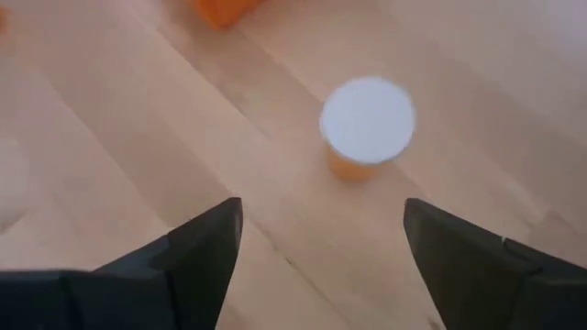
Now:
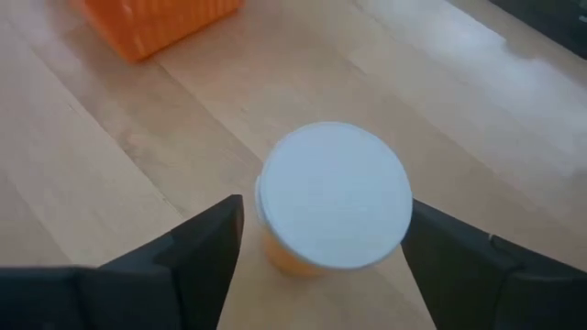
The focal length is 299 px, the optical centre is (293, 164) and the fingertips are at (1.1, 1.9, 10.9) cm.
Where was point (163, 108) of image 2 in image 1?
[246, 63]
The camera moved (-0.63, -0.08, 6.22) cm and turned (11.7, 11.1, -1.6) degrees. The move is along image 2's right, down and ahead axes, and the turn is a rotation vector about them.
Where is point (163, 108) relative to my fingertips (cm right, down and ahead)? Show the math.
Same point in image 1: (246, 63)
Lens distortion: small
With the camera's turn undone = (246, 63) rotated by (-11.7, -11.1, 1.6) degrees = (190, 122)
Disparity in x = 190 - 163 = 27 px
Pixels from centre = 190 - 293 = -103 px
Depth = (focal length × move right - pixels from centre × move ahead) / disparity = (299 × (-0.63) - (-103) × 6.22) / 27 = (-188.37 - (-640.66)) / 27 = 452.29 / 27 = 16.8 cm
Right of the camera = (x - centre x) × depth / focal length = (163 - 293) × 16.8 / 299 = -7.3 cm
Down from the camera = (y - centre y) × depth / focal length = (108 - 164) × 16.8 / 299 = -3.1 cm
Offset = (right, down, depth) - fingertips = (-7.3, -3.1, 16.8) - (1.1, 1.9, 10.9) = (-8.4, -5.0, 5.9) cm
Between the fingers? no
